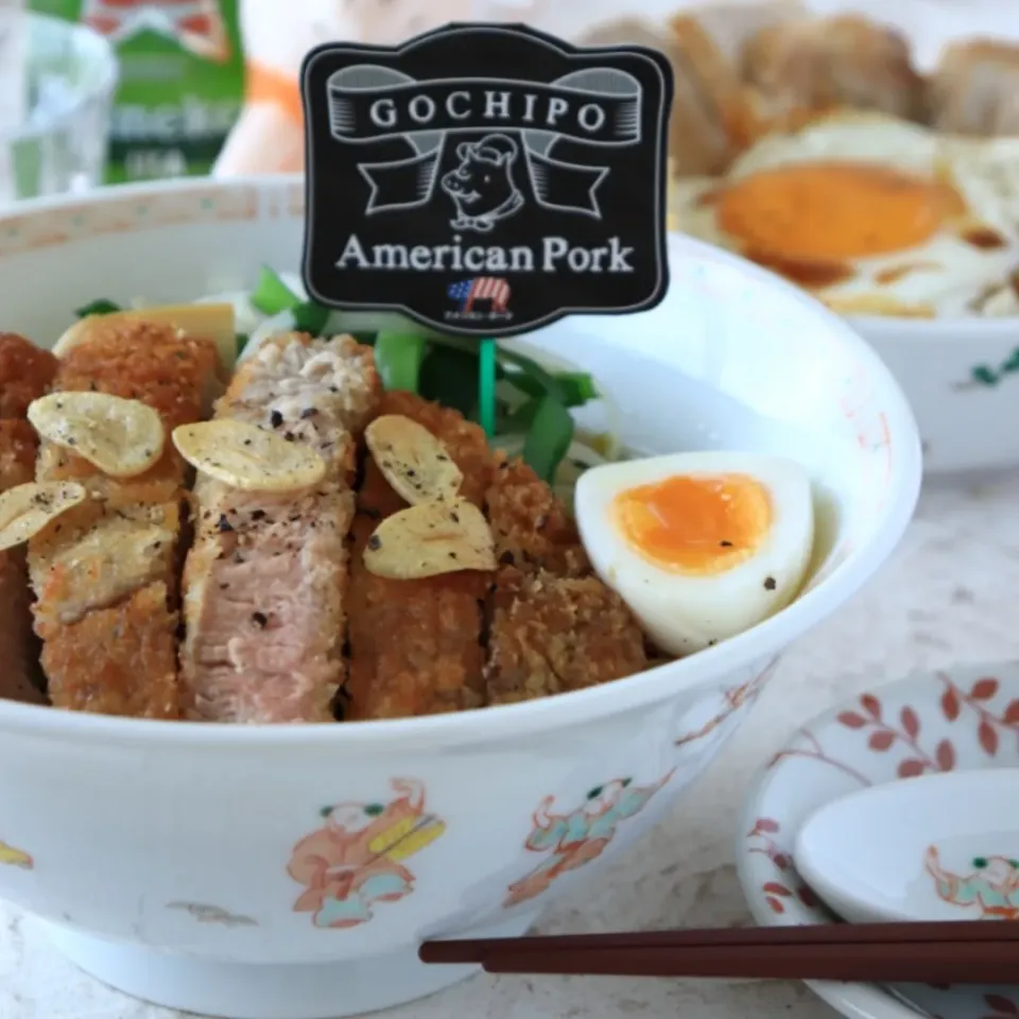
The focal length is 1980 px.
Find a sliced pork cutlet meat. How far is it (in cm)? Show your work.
Pixel: (118, 533)
Opposite edges: (99, 711), (143, 323)
Apparent span = √((143 - 99)² + (711 - 323)²) = 390 px
Real span ≈ 6.7 cm
Depth = focal length × real span / apparent span = 1980 × 6.7 / 390 = 34.0 cm
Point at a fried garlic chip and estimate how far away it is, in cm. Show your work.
Pixel: (248, 456)
Opposite edges: (173, 437), (324, 476)
Apparent span = √((324 - 173)² + (476 - 437)²) = 156 px
Real span ≈ 2.7 cm
Depth = focal length × real span / apparent span = 1980 × 2.7 / 156 = 34.3 cm
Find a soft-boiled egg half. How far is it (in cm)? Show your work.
Pixel: (698, 540)
Opposite edges: (582, 536), (811, 545)
Apparent span = √((811 - 582)² + (545 - 536)²) = 229 px
Real span ≈ 4.1 cm
Depth = focal length × real span / apparent span = 1980 × 4.1 / 229 = 35.4 cm
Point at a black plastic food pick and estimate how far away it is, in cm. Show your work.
Pixel: (486, 179)
Opposite edges: (308, 176), (665, 183)
Apparent span = √((665 - 308)² + (183 - 176)²) = 357 px
Real span ≈ 6.7 cm
Depth = focal length × real span / apparent span = 1980 × 6.7 / 357 = 37.2 cm
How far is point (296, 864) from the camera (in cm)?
29.4
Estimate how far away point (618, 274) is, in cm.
37.5
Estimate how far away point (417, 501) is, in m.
0.356
